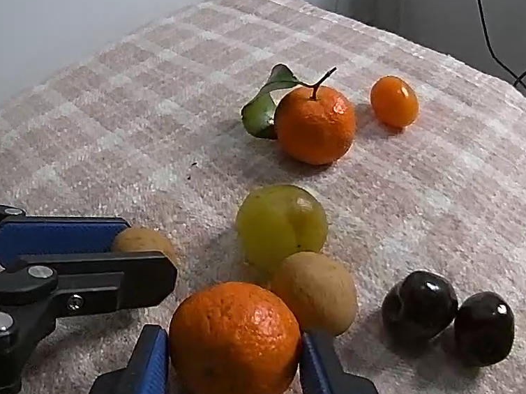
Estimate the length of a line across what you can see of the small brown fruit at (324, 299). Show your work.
True size ≈ 3.0 cm
Edge pixels: (290, 256), (347, 328)
Size in pixels = sqrt((347 - 290)^2 + (328 - 256)^2) = 92 px
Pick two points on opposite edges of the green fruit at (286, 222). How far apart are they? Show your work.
True size ≈ 3.2 cm
Edge pixels: (240, 238), (324, 210)
Size in pixels = sqrt((324 - 240)^2 + (238 - 210)^2) = 89 px
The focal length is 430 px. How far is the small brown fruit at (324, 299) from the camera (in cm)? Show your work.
Depth = focal length * true size / size in pixels = 430 * 3.0 / 92 = 14.0 cm
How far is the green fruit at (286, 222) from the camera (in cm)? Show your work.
Depth = focal length * true size / size in pixels = 430 * 3.2 / 89 = 15.5 cm
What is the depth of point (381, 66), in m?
0.25
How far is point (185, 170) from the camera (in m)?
0.20
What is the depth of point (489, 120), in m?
0.21
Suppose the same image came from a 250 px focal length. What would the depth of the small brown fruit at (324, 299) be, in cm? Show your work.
Depth = focal length * true size / size in pixels = 250 * 3.0 / 92 = 8.2 cm
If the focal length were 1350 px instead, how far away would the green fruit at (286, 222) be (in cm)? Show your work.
Depth = focal length * true size / size in pixels = 1350 * 3.2 / 89 = 48.5 cm
